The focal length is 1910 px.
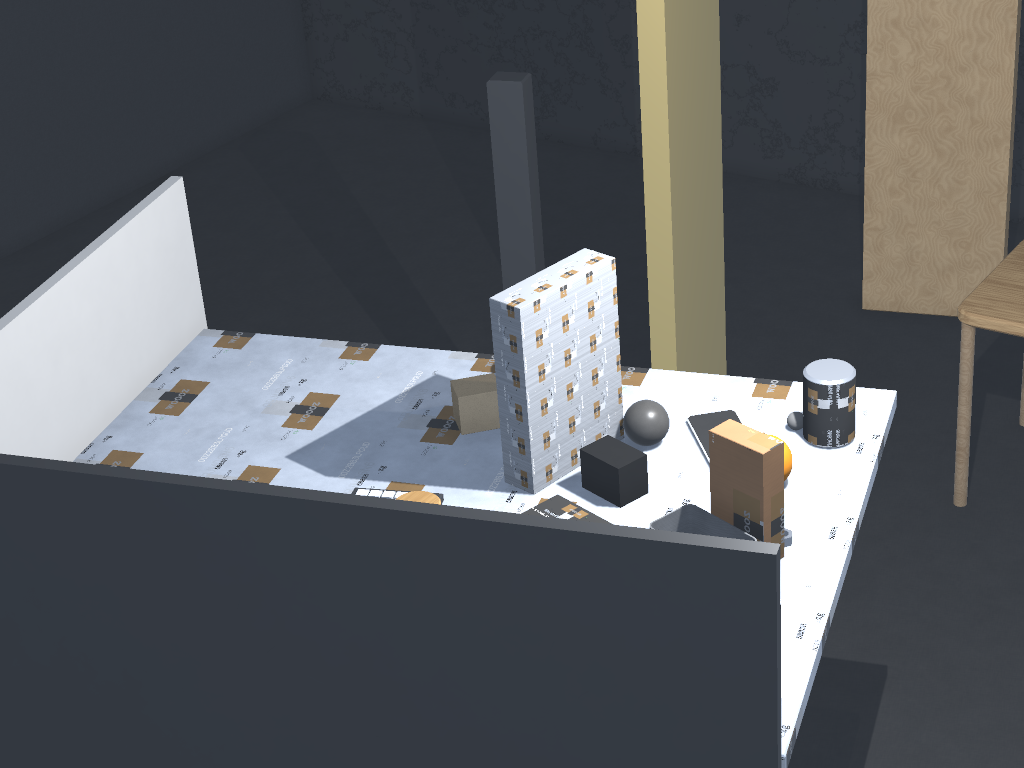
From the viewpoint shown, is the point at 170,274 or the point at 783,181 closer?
the point at 170,274

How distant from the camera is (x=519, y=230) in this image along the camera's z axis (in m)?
3.822

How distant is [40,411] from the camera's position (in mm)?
2748

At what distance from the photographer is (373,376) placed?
3.013m

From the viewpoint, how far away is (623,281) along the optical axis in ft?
16.850

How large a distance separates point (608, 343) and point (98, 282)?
2.564 feet

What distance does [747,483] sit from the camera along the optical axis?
2427mm

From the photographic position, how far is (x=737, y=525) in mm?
2473

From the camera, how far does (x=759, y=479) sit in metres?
2.407

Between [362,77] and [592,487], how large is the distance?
3981 millimetres

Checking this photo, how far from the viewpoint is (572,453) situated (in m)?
2.706

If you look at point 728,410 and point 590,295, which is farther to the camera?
point 728,410

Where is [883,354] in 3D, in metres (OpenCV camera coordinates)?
(0.907, -0.072, 4.670)

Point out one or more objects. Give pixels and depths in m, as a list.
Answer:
- box [475, 403]: 2.810 m
- block [614, 471]: 2.602 m

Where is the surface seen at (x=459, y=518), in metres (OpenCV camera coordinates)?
(-0.055, 0.141, 2.013)

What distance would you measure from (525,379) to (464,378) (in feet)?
0.930

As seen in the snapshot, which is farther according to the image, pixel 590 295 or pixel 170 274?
pixel 170 274

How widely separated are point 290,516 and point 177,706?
0.348 metres
